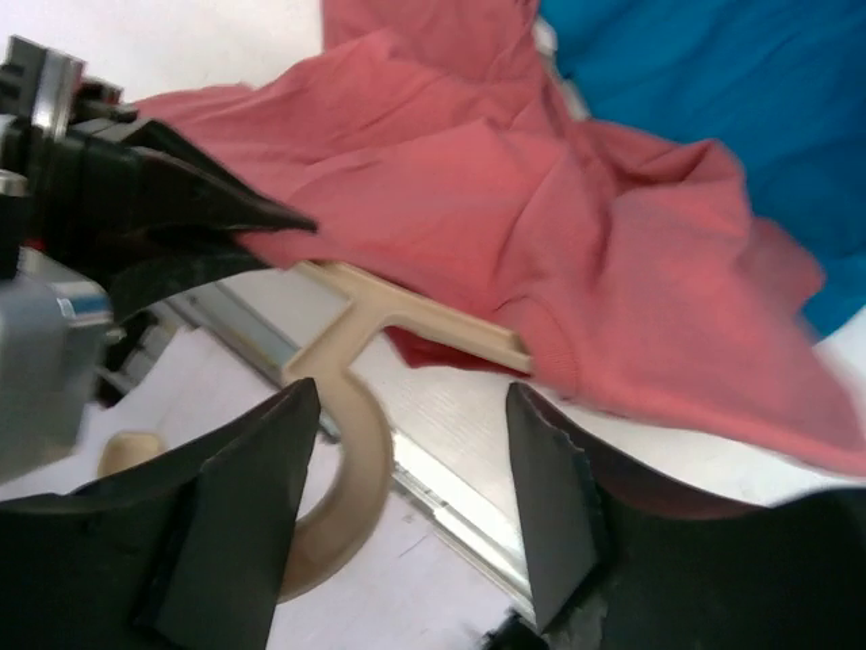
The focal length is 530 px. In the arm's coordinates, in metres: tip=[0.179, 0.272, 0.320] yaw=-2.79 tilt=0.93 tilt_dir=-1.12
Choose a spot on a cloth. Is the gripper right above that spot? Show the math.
Cloth: pixel (765, 75)
Where the gripper would land: (474, 365)
Error right in the picture ≈ 0.229 m
Error up in the picture ≈ 0.229 m
Picture right, in the arm's axes = (cos(yaw), sin(yaw)) = (cos(-2.79), sin(-2.79)) = (-0.939, -0.344)
Picture up, in the arm's axes = (-sin(yaw), cos(yaw)) = (0.344, -0.939)
Move = error right · picture right + error up · picture up = 0.229 · (-0.939, -0.344) + 0.229 · (0.344, -0.939) = (-0.136, -0.294) m
New position = tip + move = (0.179, 0.272) + (-0.136, -0.294) = (0.043, -0.022) m
Distance to move = √((-0.136)² + (-0.294)²) = 0.324 m
Lined up (within 0.02 m)? 0.324 ≥ 0.02, so no
